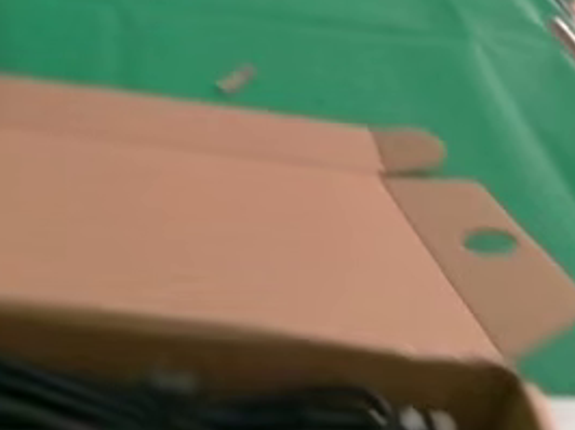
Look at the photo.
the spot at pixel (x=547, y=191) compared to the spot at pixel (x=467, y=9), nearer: spot at pixel (x=547, y=191)
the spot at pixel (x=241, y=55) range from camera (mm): 556
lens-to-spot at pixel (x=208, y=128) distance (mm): 484
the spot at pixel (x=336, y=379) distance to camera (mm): 330
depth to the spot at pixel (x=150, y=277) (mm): 335
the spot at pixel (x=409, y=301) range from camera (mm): 365
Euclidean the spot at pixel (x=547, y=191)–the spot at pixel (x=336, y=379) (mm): 256
